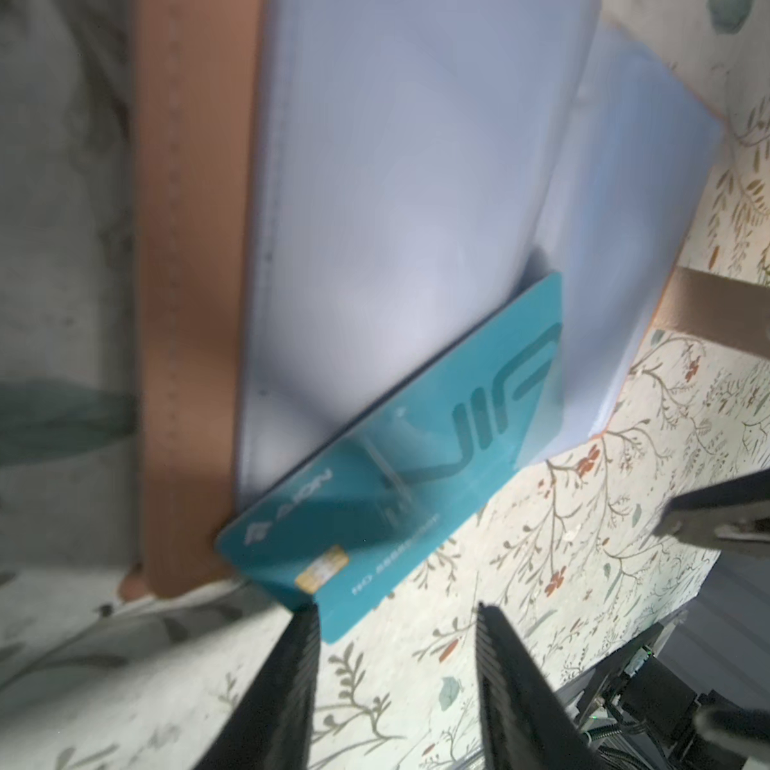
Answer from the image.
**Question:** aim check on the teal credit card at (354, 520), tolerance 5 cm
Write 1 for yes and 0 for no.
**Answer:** 1

